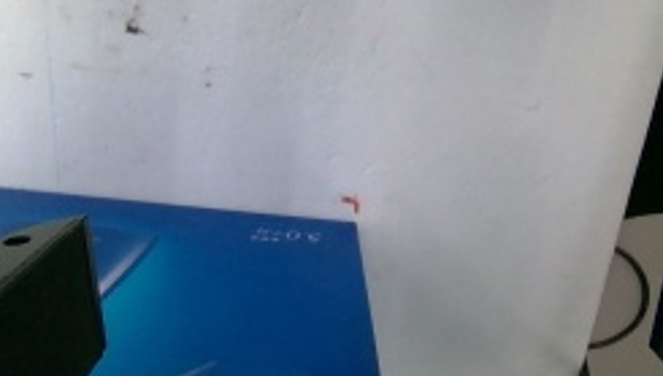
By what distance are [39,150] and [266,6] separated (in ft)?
0.441

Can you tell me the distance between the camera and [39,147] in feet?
0.964

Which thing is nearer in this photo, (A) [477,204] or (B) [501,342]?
(A) [477,204]

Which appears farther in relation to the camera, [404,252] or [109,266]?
[404,252]

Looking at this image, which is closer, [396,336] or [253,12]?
[253,12]

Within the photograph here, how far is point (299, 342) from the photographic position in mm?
189

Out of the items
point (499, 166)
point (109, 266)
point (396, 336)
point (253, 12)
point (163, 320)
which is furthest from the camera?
point (396, 336)

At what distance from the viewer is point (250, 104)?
290mm

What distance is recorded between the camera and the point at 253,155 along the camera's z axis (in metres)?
0.297

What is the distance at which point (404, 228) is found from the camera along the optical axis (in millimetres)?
310

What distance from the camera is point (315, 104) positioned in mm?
291

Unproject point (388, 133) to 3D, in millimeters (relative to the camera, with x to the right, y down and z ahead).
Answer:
(28, -27, 296)

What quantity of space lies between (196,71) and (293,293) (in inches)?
4.96

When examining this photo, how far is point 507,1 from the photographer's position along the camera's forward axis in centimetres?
28.0

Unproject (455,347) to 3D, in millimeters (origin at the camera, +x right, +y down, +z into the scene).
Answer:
(71, 91, 331)

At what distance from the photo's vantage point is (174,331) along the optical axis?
0.609 ft

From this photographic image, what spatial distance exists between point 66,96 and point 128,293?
12.9 cm

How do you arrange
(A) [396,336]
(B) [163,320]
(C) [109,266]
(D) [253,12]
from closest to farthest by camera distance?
(B) [163,320], (C) [109,266], (D) [253,12], (A) [396,336]

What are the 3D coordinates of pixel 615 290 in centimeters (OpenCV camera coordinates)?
(49.9, 18.1, 102.5)

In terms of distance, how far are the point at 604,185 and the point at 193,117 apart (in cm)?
21.3

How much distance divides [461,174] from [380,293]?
0.256 feet

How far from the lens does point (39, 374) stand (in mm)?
77

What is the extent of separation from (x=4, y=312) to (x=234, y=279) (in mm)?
158
